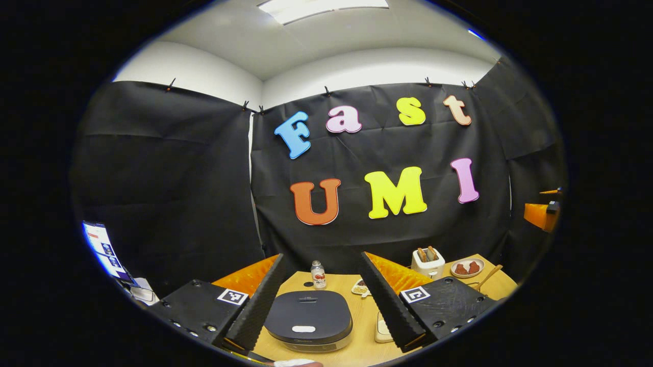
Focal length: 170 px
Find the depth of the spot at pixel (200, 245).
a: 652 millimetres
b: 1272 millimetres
a
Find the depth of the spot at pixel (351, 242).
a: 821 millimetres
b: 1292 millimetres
a
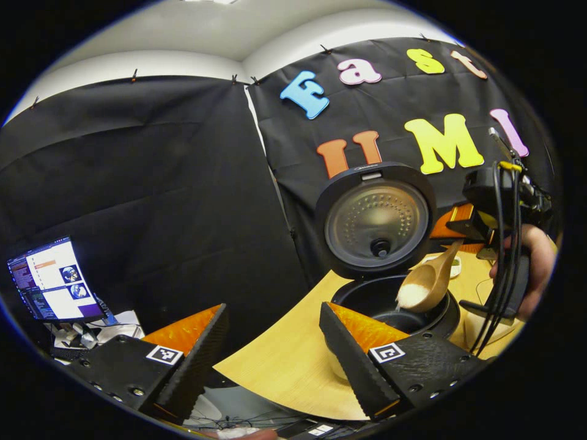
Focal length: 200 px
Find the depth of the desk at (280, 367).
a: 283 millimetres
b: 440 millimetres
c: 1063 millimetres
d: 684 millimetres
a
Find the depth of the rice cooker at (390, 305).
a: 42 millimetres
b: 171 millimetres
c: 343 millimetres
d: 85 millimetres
c
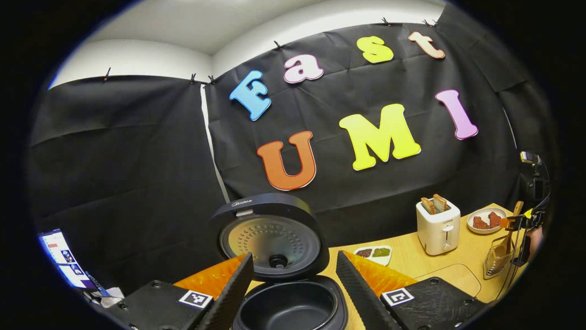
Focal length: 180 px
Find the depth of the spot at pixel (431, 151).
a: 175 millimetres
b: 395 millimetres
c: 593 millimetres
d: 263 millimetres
c
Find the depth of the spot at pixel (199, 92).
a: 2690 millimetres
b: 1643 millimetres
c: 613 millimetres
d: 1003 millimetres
d
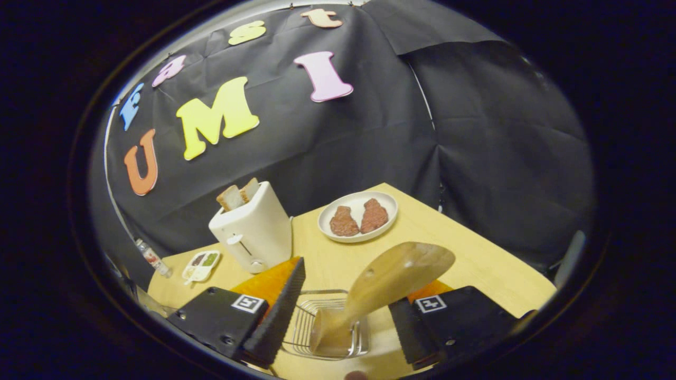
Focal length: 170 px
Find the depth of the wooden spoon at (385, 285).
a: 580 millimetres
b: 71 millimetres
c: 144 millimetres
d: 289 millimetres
b
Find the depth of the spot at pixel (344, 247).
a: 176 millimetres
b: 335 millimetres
b
